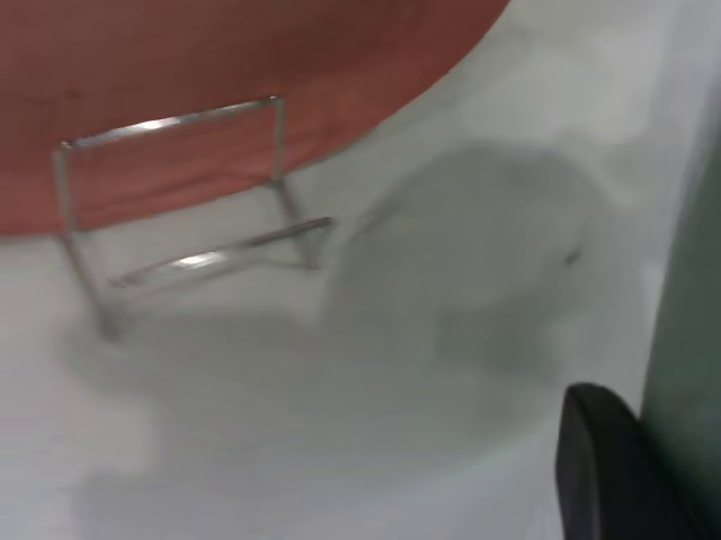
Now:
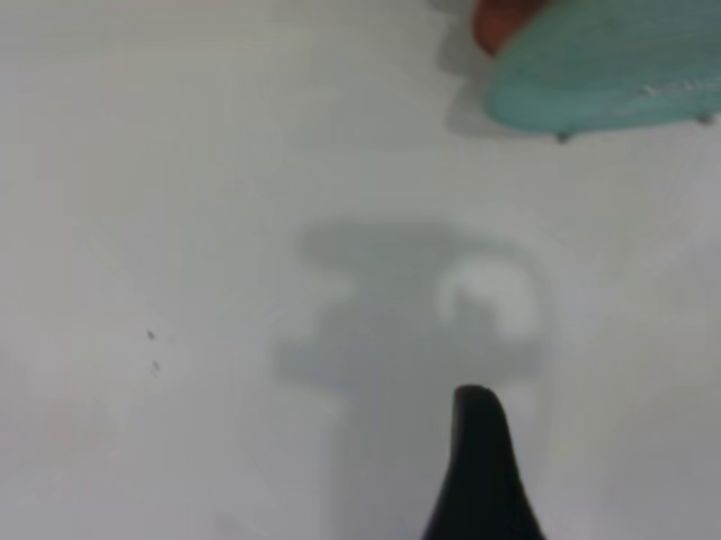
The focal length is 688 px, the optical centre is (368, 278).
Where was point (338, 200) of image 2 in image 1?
out of view
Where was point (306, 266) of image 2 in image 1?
out of view
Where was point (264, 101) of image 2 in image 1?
out of view
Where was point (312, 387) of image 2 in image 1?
out of view
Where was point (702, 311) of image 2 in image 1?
[427, 478]
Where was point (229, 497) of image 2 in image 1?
out of view
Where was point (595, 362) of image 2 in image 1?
out of view
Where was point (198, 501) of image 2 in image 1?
out of view
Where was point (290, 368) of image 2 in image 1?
out of view
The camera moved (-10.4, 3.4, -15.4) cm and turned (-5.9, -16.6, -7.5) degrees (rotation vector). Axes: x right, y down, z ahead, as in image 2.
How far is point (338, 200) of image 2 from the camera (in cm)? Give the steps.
Match in image 1: out of view, so can't triangulate
Depth ≈ 40.3 cm
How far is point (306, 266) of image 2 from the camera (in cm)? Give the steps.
Match in image 1: out of view, so can't triangulate
Depth ≈ 40.5 cm
